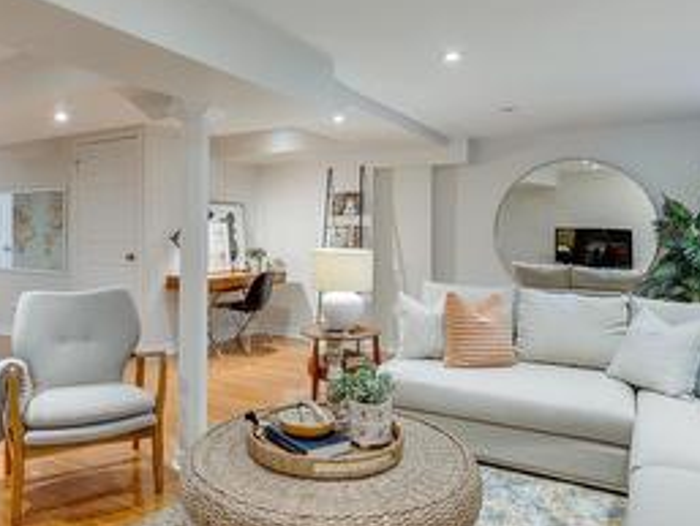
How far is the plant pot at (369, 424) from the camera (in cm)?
208.6
